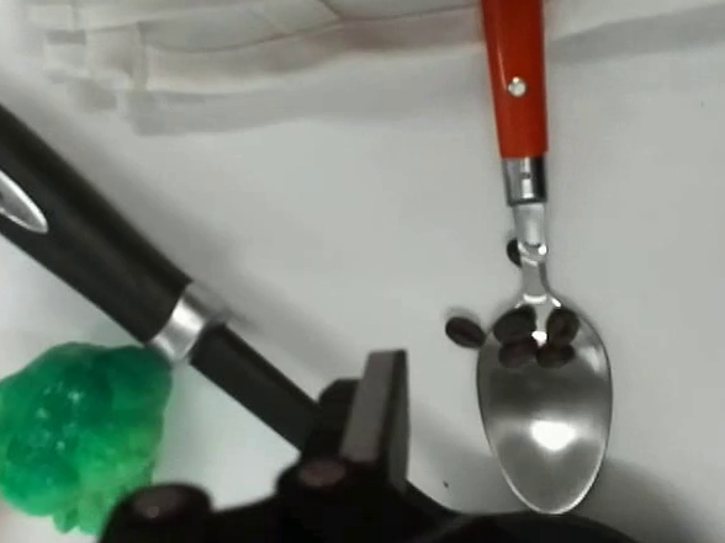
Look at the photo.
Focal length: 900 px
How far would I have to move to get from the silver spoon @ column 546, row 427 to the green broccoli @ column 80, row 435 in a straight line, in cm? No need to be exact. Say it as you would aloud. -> Fourteen centimetres.
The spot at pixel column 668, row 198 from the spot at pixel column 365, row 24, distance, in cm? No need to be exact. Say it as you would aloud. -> Ten centimetres.
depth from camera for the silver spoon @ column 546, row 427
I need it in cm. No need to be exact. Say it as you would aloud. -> Twenty-eight centimetres.
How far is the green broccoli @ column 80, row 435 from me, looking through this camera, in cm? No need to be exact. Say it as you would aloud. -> Twenty-seven centimetres.
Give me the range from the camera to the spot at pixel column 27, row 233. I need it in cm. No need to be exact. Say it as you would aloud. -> Twenty-seven centimetres.
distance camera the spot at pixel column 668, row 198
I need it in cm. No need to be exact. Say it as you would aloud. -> Twenty-six centimetres.
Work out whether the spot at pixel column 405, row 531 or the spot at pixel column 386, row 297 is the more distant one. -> The spot at pixel column 386, row 297.
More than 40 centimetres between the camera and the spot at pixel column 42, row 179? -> Nope.
